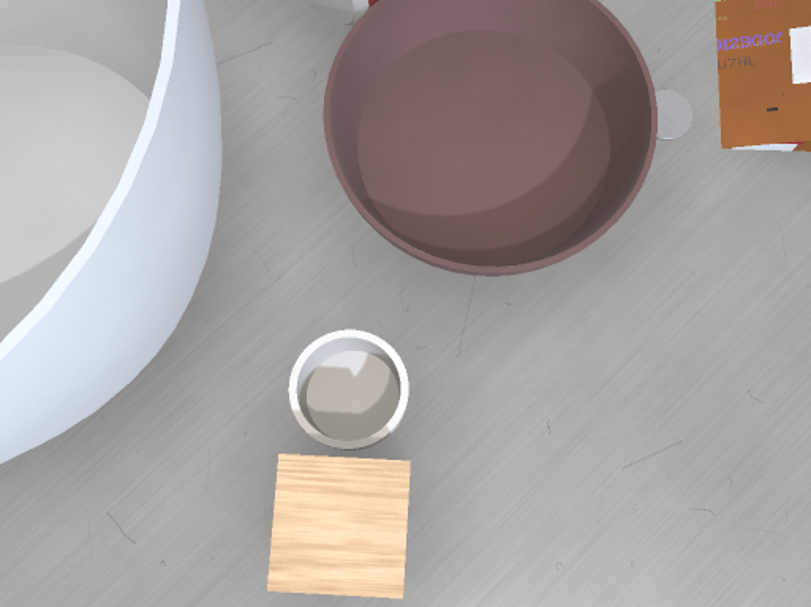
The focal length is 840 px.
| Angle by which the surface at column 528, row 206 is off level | 0° |
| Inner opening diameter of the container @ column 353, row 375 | 4cm |
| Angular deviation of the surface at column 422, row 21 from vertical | 21° |
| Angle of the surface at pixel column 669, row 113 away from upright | 90° |
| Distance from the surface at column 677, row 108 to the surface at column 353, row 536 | 24cm |
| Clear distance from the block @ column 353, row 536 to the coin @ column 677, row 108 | 18cm |
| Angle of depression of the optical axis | 76° |
